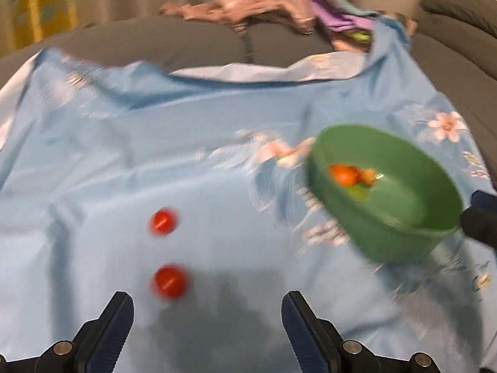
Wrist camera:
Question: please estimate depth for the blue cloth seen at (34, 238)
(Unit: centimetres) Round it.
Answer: 23 centimetres.

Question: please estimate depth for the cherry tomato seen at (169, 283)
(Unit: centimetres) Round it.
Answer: 21 centimetres.

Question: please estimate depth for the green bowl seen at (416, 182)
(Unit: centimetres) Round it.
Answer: 29 centimetres.

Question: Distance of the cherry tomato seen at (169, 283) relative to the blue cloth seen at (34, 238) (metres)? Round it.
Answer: 0.15 metres.

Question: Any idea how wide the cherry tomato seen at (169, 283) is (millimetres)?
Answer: 29 millimetres.

